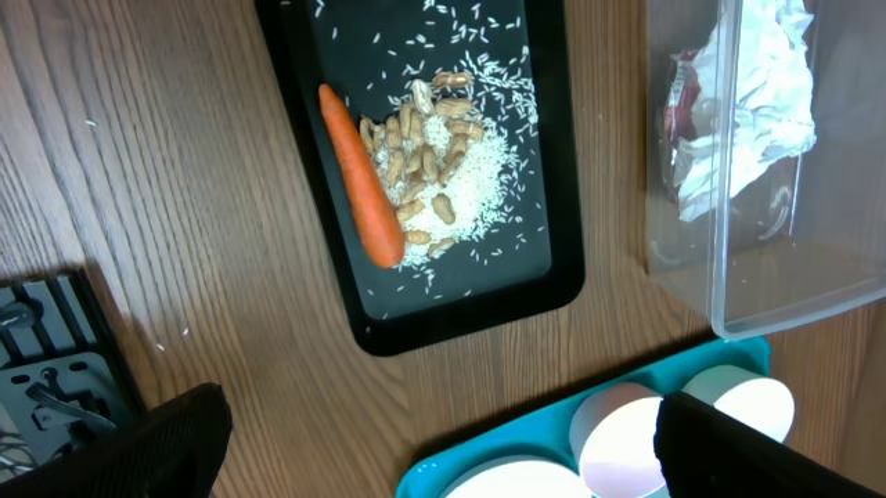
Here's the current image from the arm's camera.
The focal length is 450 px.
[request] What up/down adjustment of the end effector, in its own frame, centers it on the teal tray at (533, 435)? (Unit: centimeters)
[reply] Move the gripper 29.2 cm down.
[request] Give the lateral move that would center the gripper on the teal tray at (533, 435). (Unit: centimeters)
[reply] Around 8.9 cm to the right.
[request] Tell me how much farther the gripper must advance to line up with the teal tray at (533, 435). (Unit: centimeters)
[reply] 25.2 cm forward.
